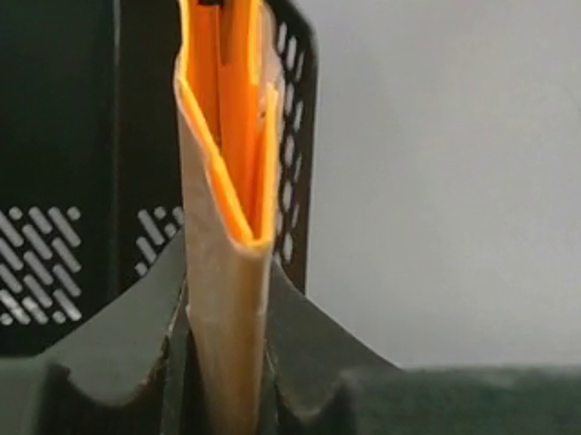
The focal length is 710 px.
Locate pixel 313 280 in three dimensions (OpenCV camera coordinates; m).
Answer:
(0.016, 0.046, 0.545)

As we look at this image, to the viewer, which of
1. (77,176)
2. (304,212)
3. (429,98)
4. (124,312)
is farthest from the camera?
(429,98)

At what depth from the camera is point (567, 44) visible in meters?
0.448

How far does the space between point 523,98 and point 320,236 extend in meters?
0.168

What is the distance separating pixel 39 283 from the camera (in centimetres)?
42.9

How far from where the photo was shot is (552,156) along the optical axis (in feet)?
1.595

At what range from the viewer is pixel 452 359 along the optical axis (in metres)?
0.569

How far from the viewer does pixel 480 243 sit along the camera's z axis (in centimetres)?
52.2

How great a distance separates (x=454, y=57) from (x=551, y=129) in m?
0.082

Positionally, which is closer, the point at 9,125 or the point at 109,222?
the point at 9,125

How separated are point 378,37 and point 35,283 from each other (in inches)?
10.40

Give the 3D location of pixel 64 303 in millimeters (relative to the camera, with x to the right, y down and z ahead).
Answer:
(-142, 54, 443)

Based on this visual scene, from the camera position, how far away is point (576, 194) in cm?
49.9

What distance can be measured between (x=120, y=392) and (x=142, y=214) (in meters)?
0.357

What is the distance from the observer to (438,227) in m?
0.517

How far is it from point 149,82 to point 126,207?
7.9cm

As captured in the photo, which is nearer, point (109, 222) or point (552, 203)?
point (109, 222)

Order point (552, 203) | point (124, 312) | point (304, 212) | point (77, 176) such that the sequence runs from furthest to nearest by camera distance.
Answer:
point (552, 203) > point (77, 176) > point (304, 212) > point (124, 312)

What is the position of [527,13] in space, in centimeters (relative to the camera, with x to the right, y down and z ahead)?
(14.5, -12.5, 44.0)

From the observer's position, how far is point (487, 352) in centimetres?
56.5

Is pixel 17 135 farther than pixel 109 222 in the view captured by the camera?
No

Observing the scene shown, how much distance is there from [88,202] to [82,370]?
0.345m

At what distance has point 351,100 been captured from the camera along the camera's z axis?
47.4 centimetres
